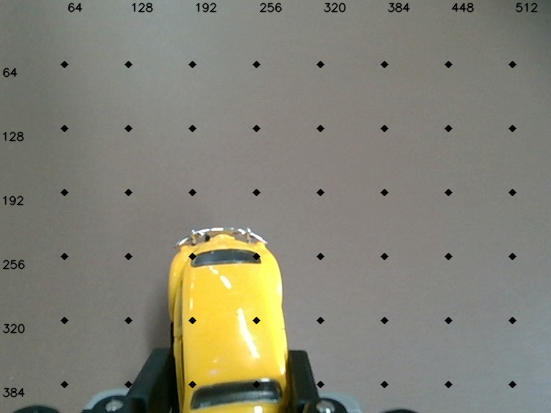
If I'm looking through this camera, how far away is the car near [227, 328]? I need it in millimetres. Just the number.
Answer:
141
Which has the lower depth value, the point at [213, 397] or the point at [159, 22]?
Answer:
point at [213, 397]
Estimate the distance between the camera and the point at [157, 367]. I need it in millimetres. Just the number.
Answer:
137
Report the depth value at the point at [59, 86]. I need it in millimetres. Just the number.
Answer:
271
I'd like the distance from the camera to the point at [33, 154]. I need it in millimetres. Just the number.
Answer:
240
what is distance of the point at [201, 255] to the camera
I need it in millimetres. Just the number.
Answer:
159
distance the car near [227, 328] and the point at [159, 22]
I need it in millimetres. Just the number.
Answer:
274
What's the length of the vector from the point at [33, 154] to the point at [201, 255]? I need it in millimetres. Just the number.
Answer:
150
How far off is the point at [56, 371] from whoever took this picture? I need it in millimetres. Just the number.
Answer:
181
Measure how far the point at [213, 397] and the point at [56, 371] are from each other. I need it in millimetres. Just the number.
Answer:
96
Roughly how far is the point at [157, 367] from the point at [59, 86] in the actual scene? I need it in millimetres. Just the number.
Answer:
217
